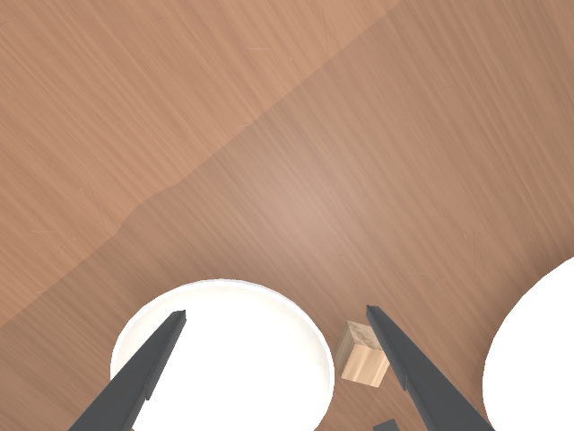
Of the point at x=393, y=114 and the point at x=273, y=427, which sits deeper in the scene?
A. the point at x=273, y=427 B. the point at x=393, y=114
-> A
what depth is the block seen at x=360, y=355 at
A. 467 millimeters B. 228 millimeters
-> B
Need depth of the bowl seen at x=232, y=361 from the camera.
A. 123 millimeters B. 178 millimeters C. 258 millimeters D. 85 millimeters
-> C
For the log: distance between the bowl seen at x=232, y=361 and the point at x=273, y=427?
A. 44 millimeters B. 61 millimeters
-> B
